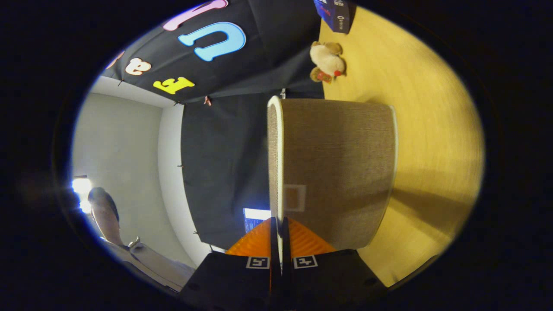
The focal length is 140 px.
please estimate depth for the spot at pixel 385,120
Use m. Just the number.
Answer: 0.130
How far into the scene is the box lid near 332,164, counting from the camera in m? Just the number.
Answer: 0.135
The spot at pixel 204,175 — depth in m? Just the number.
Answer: 1.212
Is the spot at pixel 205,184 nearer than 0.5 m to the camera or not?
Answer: No.
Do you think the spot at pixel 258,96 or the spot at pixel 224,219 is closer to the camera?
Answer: spot at pixel 258,96
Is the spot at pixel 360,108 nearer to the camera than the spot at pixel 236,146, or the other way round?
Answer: spot at pixel 360,108
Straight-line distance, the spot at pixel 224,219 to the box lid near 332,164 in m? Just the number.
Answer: 1.401
